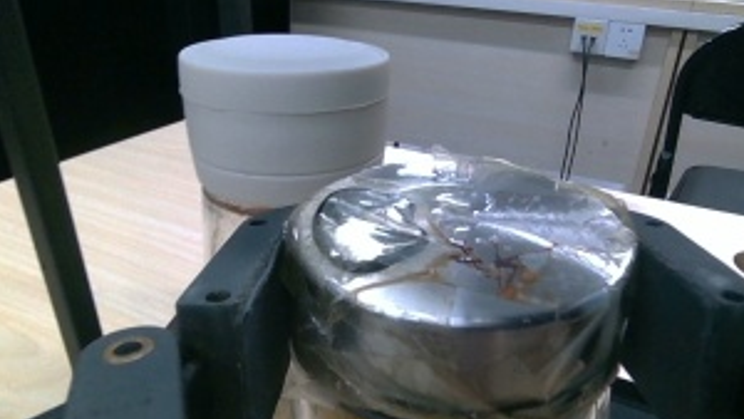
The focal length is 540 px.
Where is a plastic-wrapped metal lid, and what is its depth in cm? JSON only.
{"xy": [460, 256], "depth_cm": 7.7}
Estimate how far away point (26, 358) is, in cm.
25.6
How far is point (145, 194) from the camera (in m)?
0.425
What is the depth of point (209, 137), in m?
0.127
